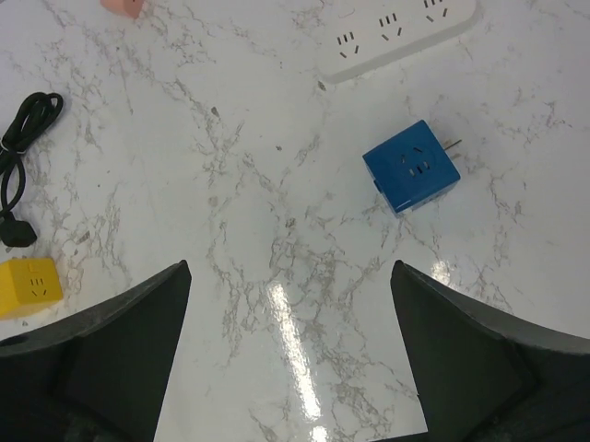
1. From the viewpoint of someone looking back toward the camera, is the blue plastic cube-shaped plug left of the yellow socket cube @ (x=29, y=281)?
Yes
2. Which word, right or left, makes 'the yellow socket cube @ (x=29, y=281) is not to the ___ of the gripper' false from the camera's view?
Left
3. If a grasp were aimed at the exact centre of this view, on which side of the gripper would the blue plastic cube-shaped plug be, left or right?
Right
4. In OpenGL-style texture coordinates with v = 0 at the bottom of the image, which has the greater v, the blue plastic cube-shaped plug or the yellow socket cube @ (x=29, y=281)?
The blue plastic cube-shaped plug
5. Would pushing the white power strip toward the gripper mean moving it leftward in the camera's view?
Yes
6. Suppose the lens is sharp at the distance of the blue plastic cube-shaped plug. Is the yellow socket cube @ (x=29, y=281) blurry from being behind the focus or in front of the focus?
Behind the focus
